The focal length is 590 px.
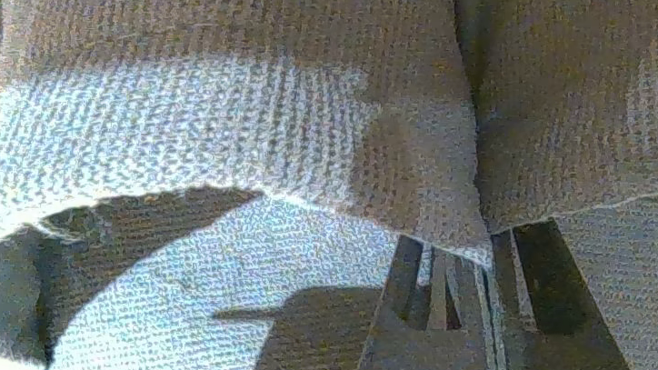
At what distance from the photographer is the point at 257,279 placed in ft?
0.489

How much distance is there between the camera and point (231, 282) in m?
0.151

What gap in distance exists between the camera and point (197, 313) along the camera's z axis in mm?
152

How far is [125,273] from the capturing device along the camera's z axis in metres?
0.154

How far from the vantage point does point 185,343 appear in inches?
5.95

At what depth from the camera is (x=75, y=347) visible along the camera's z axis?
0.508 ft

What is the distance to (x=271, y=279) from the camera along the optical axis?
14.8 centimetres

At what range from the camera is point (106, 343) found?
15.4 cm
